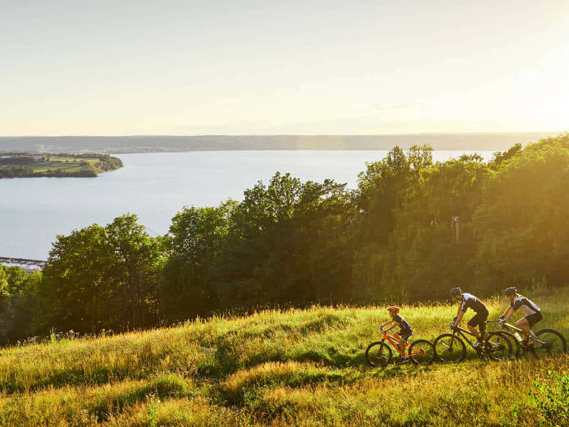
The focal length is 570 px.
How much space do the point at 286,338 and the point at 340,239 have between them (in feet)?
93.4

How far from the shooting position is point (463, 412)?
28.6 ft

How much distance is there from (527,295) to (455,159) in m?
22.0

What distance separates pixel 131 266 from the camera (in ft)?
150

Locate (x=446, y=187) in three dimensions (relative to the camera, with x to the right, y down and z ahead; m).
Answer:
(11.30, -1.93, 43.66)

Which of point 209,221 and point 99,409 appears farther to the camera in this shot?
point 209,221

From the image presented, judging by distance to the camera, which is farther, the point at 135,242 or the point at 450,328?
the point at 135,242

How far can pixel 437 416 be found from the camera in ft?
28.3

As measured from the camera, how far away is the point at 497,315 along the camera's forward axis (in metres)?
18.0

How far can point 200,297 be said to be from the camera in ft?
145

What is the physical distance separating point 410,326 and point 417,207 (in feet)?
98.1

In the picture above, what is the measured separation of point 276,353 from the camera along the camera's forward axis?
45.0 feet

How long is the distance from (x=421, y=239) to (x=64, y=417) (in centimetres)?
3364

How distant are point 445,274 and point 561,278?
6.18 m

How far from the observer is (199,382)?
11661 millimetres

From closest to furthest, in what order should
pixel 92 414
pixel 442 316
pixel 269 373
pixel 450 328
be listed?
pixel 92 414
pixel 269 373
pixel 450 328
pixel 442 316

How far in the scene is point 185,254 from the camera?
45.4 meters

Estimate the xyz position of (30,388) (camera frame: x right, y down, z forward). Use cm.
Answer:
(-539, 372, 1160)

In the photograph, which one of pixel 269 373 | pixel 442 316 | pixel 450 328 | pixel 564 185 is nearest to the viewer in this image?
pixel 269 373

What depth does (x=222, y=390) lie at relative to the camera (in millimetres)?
10902

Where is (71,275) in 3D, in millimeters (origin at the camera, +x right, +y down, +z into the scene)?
(-17122, 5045, 44034)

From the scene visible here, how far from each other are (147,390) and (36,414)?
7.43ft

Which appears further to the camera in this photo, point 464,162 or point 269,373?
point 464,162
